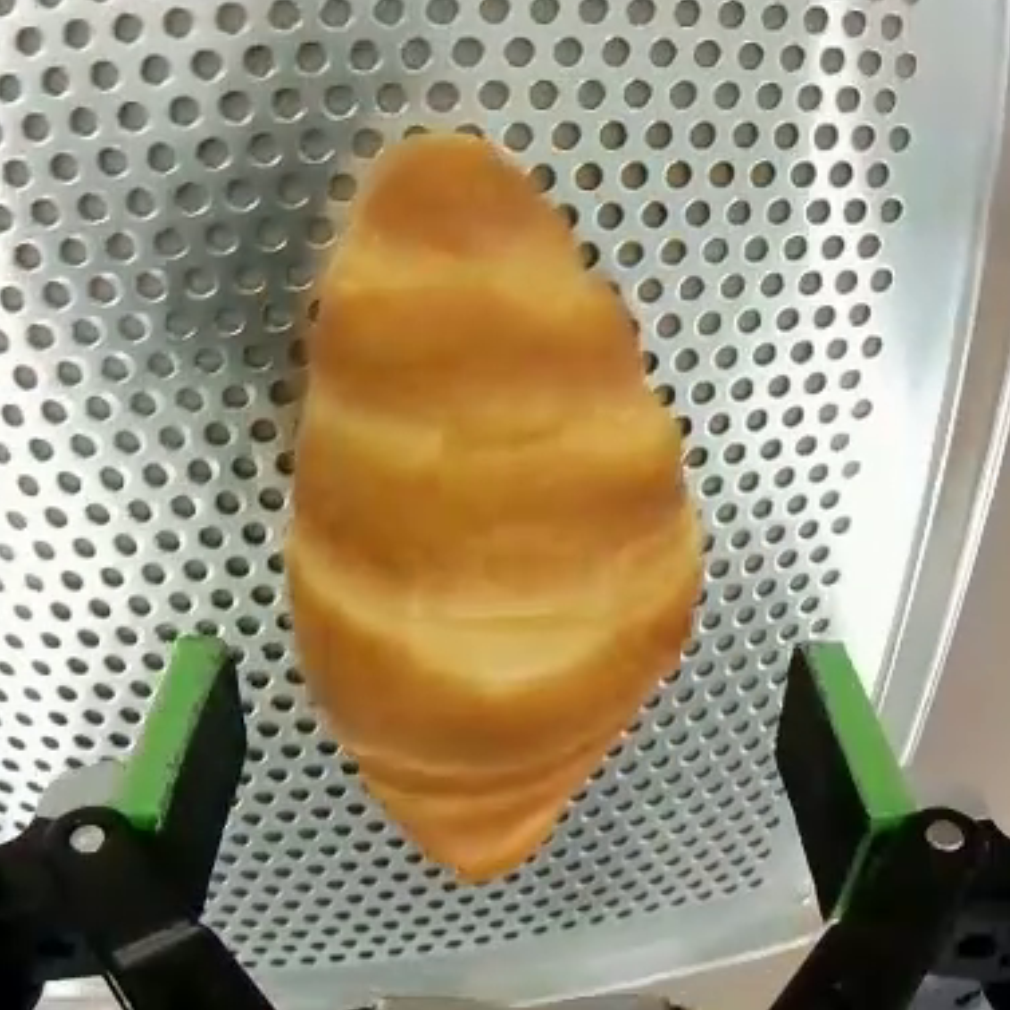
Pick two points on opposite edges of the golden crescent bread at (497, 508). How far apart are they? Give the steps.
Actual size ≈ 6.4 cm
Opposite edges: (293, 490), (701, 527)
Apparent size = √((701 − 293)² + (527 − 490)²) = 410 px
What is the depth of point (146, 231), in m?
0.148
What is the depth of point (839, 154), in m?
0.166
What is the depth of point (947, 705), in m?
0.238
